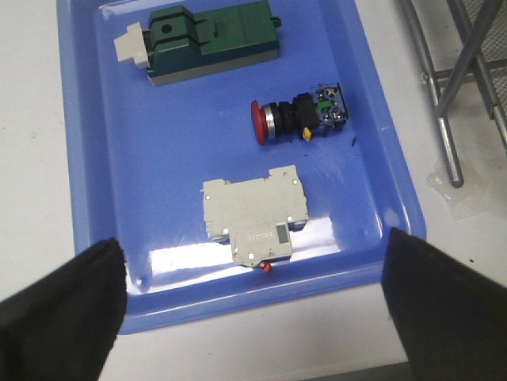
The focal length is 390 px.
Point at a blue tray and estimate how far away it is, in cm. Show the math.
Pixel: (145, 143)
Edge pixels: (70, 171), (387, 106)
Apparent span = √((387 - 70)² + (171 - 106)²) = 324 px
True span ≈ 26.7 cm
Distance from the camera = focal length × true span / apparent span = 390 × 26.7 / 324 = 32.1 cm
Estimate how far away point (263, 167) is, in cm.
34.2
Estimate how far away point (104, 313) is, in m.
0.096
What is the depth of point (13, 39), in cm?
39.9
